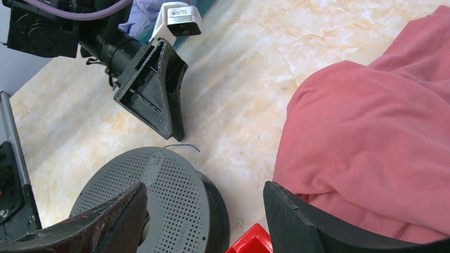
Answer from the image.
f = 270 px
The distance from the camera to the pink cloth at pixel x=375, y=157 is 9.6 in.
With the gripper as reference, the pink cloth at pixel x=375, y=157 sits to the right.
